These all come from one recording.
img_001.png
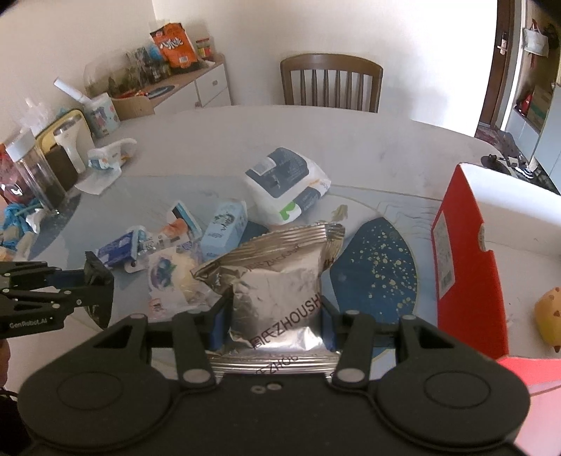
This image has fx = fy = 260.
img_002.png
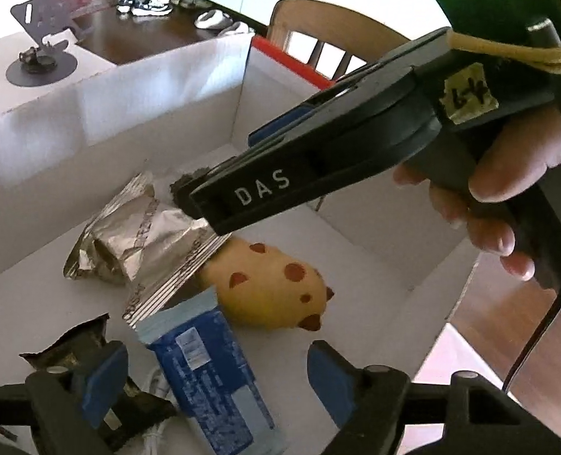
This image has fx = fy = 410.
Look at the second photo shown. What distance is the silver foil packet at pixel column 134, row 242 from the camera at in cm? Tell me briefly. The silver foil packet at pixel column 134, row 242 sits about 21 cm away.
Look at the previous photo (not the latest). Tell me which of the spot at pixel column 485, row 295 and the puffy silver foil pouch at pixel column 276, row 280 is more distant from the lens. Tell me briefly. The farther one is the spot at pixel column 485, row 295.
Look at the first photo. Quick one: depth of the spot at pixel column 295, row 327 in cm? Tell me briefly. 12 cm, roughly.
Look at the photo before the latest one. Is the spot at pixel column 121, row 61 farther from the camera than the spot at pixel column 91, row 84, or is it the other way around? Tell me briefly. the spot at pixel column 121, row 61
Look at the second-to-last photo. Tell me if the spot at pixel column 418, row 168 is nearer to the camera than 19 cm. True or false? False.
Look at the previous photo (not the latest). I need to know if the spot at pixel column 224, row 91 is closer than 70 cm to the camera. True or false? False.
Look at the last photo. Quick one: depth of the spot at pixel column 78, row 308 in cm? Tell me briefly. Roughly 23 cm from the viewpoint.
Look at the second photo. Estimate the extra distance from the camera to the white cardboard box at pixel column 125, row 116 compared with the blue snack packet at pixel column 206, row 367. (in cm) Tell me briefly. 4 cm, approximately.
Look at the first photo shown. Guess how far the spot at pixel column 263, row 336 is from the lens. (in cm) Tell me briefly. About 11 cm.
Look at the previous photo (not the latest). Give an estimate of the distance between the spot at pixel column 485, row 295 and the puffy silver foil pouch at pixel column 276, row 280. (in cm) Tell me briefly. Approximately 16 cm.
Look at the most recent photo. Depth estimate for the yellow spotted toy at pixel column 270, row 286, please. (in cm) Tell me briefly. 22 cm.
